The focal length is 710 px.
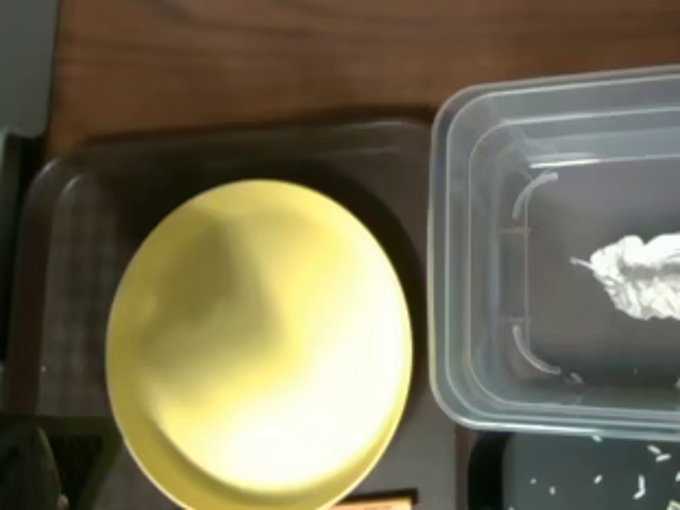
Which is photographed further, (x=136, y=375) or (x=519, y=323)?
(x=136, y=375)

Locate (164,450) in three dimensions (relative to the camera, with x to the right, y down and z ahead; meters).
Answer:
(-0.100, 0.112, 0.418)

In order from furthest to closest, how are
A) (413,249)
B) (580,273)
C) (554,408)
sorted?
1. (413,249)
2. (580,273)
3. (554,408)

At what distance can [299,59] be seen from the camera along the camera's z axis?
42.5cm

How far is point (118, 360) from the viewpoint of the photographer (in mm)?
425

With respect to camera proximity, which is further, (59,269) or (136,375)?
(59,269)

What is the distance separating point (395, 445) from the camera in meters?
0.372

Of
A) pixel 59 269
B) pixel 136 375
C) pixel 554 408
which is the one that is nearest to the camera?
pixel 554 408

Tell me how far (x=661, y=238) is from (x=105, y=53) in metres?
0.370

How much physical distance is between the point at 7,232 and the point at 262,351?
0.631 feet

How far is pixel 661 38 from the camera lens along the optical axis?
0.347 metres

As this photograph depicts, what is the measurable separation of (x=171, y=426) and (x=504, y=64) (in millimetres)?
281

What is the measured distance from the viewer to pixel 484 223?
31.7 cm

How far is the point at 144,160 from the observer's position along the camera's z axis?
17.87 inches

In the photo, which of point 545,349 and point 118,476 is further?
point 118,476

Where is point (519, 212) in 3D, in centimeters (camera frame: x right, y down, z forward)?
(9.2, -2.2, 35.6)

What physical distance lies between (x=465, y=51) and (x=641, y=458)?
23.0 cm

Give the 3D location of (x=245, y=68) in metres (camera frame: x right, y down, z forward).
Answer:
(-0.058, -0.115, 0.439)

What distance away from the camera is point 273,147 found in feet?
1.376

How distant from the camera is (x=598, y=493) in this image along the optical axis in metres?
0.333

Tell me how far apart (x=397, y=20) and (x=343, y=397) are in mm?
215

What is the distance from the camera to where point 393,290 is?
1.227 ft

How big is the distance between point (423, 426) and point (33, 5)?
0.377 metres
